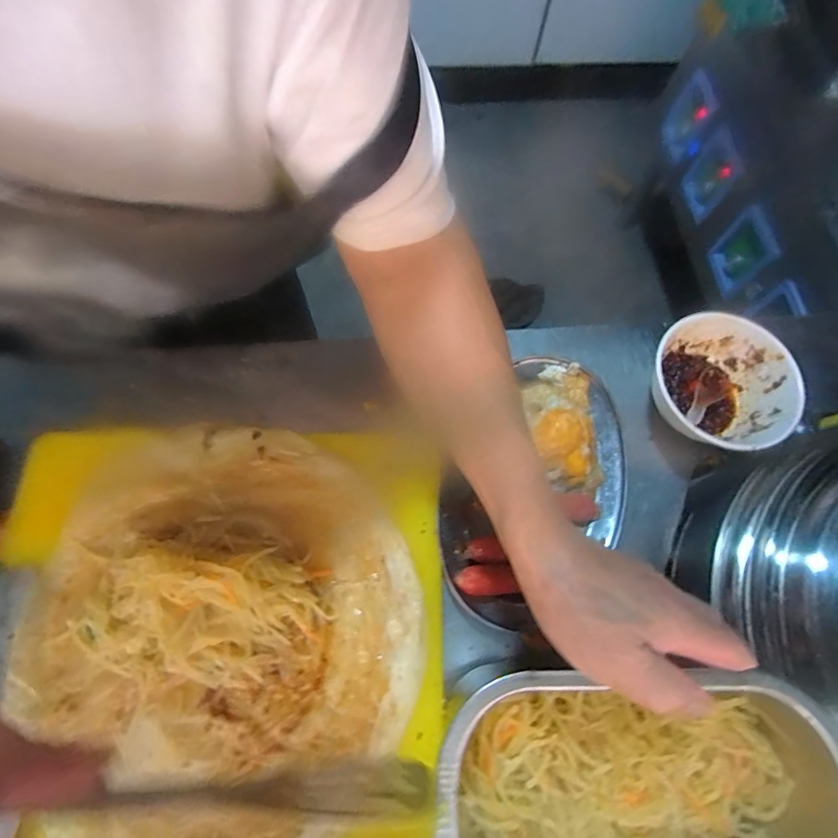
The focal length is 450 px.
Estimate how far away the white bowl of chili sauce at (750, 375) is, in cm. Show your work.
Opposite edges: (651, 385), (805, 385)
Real size: about 14.3 cm
Size in pixels = 805 - 651 = 154 px
Depth = focal length * real size / size in pixels = 450 * 14.3 / 154 = 41.8 cm
